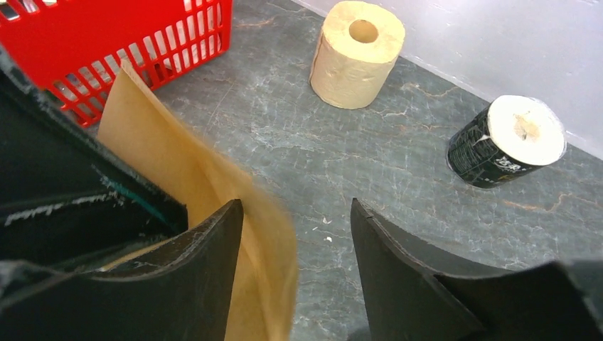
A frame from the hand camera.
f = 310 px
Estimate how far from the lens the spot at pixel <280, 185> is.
428 mm.
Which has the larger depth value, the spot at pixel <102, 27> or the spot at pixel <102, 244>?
The spot at pixel <102, 27>.
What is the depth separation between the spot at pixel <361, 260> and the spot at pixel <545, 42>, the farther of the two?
300 mm.
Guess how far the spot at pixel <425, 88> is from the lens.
522 mm.
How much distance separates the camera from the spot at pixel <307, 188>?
430 mm.
